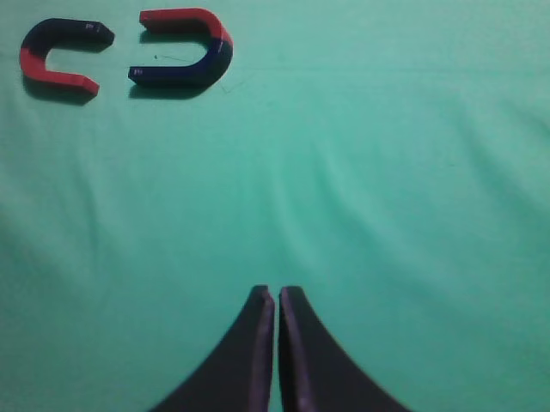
<question>How far off is the surface at (x=26, y=372) from the surface at (x=168, y=112), in cm?</question>
<answer>25.0 centimetres</answer>
<question>How far off is the surface at (x=398, y=27) from the surface at (x=528, y=108), in cm?</question>
<answer>11.4 centimetres</answer>
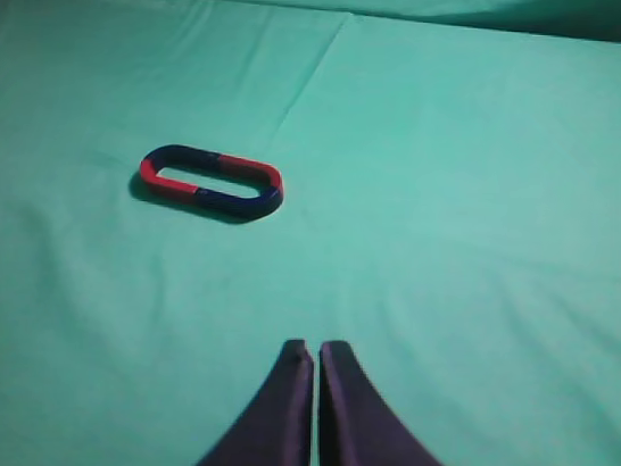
<question>How far off is the surface at (x=570, y=9) from the surface at (x=511, y=155), in cm?</question>
<answer>24.8 centimetres</answer>
<question>How far off is the surface at (x=67, y=266) from the surface at (x=291, y=40), in cm?</question>
<answer>42.9 centimetres</answer>
